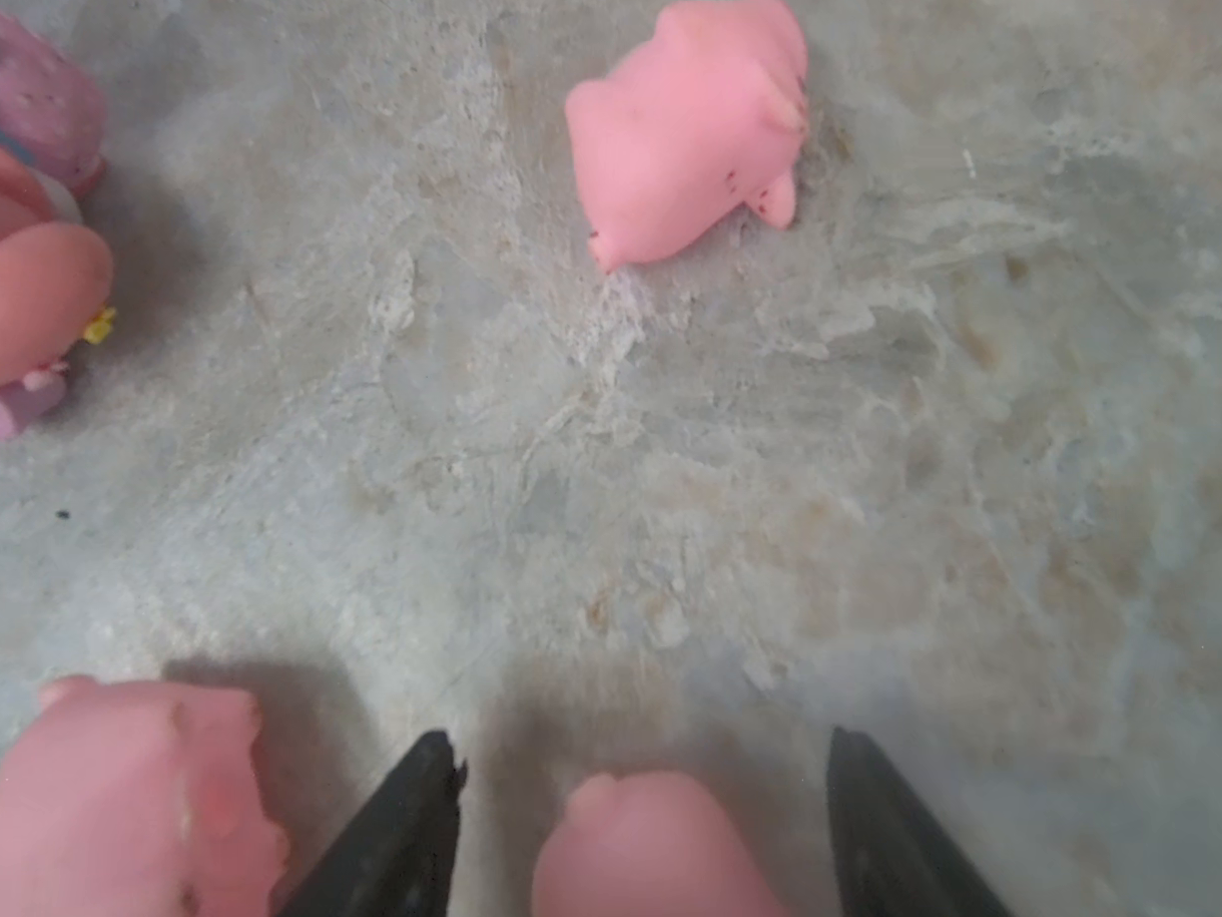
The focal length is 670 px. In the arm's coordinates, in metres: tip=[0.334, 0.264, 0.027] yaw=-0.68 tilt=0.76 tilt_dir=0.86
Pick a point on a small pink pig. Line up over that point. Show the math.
Small pink pig: at (690, 124)
Where the gripper would land: (653, 752)
Gap right in the picture ≈ 0.004 m
Gap up in the picture ≈ 0.087 m
Picture right, in the arm's axes = (cos(yaw), sin(yaw)) = (cos(-0.68), sin(-0.68)) = (0.778, -0.629)
Picture up, in the arm's axes = (-sin(yaw), cos(yaw)) = (0.629, 0.778)
Move = gap right × picture right + gap up × picture up = 0.004 × (0.778, -0.629) + 0.087 × (0.629, 0.778) = (0.058, 0.065) m
Goal = tip + move = (0.334, 0.264) + (0.058, 0.065) = (0.392, 0.329) m
Length of the move = √(0.058² + 0.065²) = 0.087 m
Lined up to begin with (within 0.02 m)? 0.087 ≥ 0.02, so no
